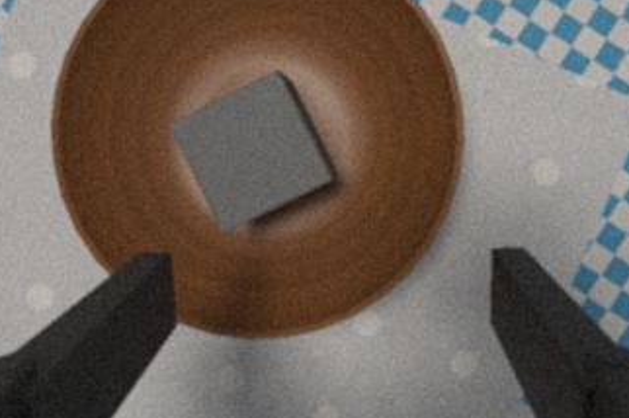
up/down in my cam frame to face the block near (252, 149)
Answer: up
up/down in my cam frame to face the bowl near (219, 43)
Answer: up
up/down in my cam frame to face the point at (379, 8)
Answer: up
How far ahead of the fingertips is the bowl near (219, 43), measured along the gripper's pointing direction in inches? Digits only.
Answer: 4.8
